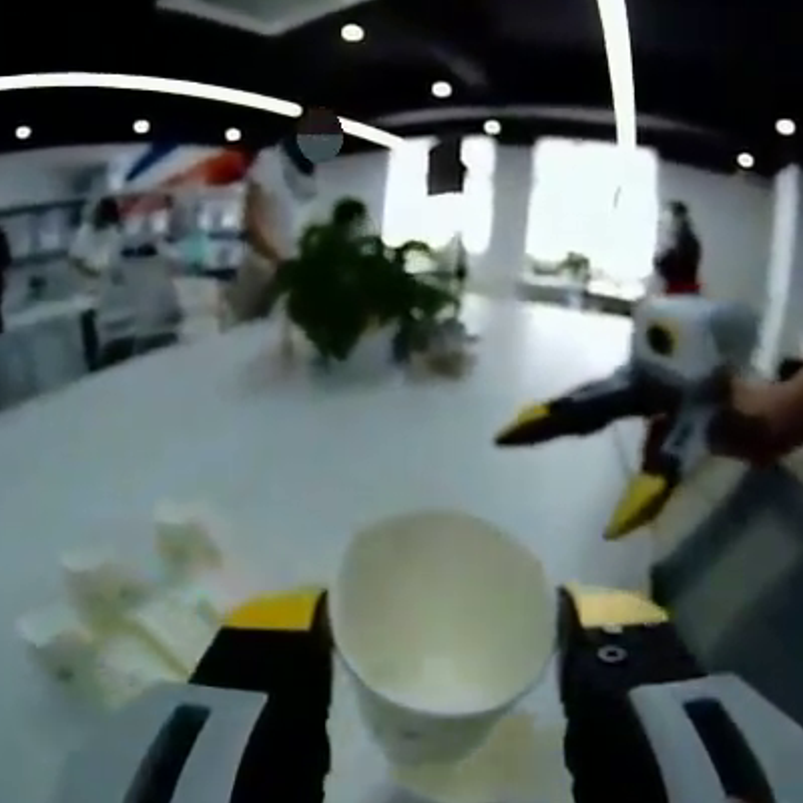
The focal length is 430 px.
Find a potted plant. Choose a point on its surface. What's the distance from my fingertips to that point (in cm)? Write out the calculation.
Where the fingertips would meet: pixel (423, 574), depth ≈ 12.4 cm
Potted plant: pixel (346, 288), depth ≈ 74.3 cm
Forward = object depth - fingertip depth = 74.3 - 12.4 = 61.9 cm
Right of the fingertips ≈ -15.2 cm
Down from the fingertips ≈ -26.8 cm
Straight-line distance = √(forward² + right² + down²) = √(61.9² + (-15.2)² + (-26.8)²) = 69.1 cm
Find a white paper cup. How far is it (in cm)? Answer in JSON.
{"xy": [440, 599], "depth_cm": 11.1}
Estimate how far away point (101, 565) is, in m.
0.22
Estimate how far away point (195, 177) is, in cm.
416.9
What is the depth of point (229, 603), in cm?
27.1
